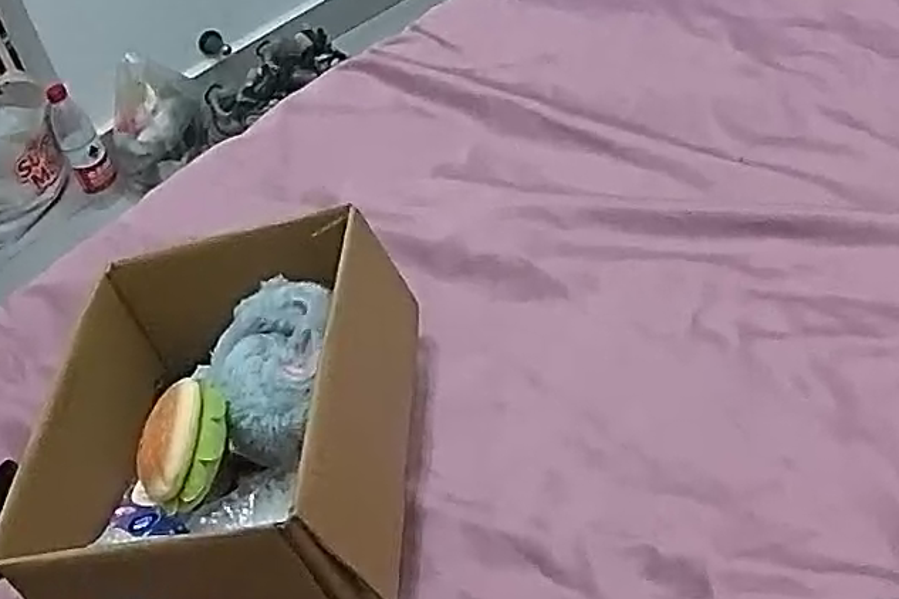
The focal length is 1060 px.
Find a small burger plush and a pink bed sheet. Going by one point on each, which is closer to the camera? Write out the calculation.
Small burger plush: pixel (185, 435), depth ~ 43.4 cm
Pink bed sheet: pixel (824, 287), depth ~ 52.2 cm
Comparison: 43.4 < 52.2
Answer: small burger plush
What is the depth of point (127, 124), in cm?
152.3
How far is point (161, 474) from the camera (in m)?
0.43
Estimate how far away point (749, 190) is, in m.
0.59
